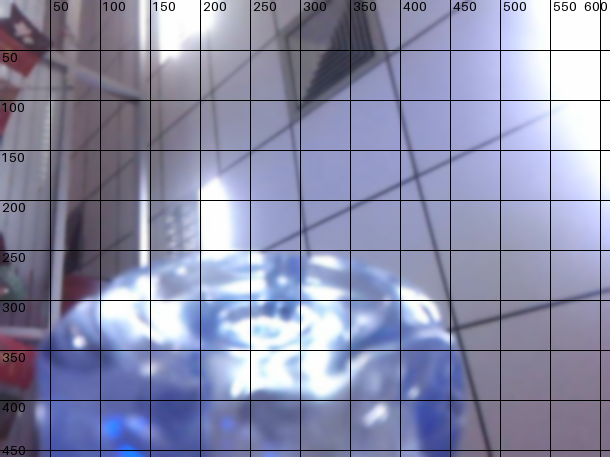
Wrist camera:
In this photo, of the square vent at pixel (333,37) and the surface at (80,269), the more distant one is the surface at (80,269).
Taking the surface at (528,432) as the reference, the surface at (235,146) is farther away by 4 ft.
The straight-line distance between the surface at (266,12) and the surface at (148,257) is 5 ft.
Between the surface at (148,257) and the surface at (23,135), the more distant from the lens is the surface at (148,257).
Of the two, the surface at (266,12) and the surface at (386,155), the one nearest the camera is the surface at (386,155).
